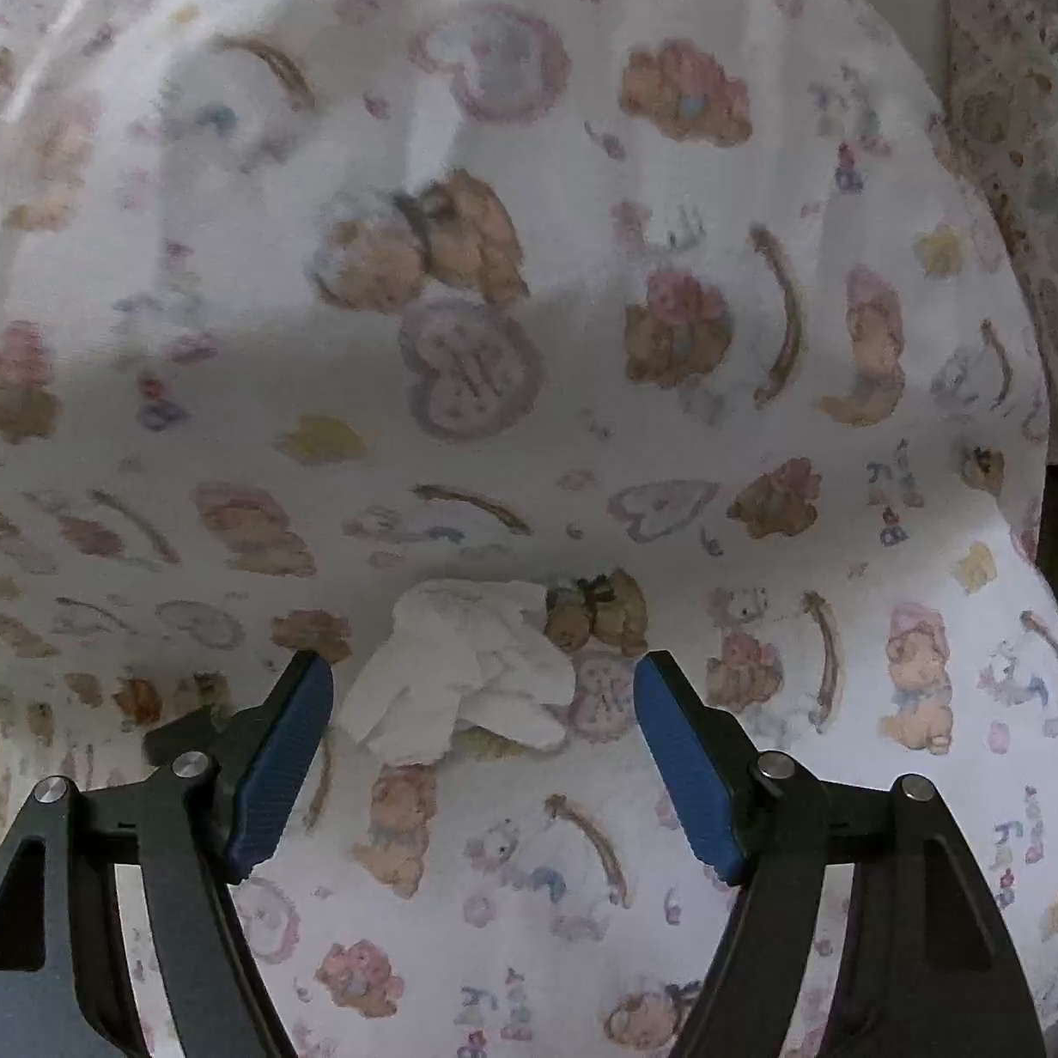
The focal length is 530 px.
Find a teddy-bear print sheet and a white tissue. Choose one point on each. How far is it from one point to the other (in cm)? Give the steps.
Teddy-bear print sheet: at (314, 280), depth ~ 8.6 cm
White tissue: at (467, 653), depth ~ 15.1 cm
Offset across the image ~ 8.7 cm
Depth offset = 15.1 - 8.6 = 6.5 cm
Distance = sqrt(offset across the image**2 + depth offset**2) = sqrt(8.7**2 + 6.5**2) = 10.9 cm
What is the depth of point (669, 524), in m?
0.148
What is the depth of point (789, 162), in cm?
8.5
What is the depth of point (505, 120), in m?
0.082
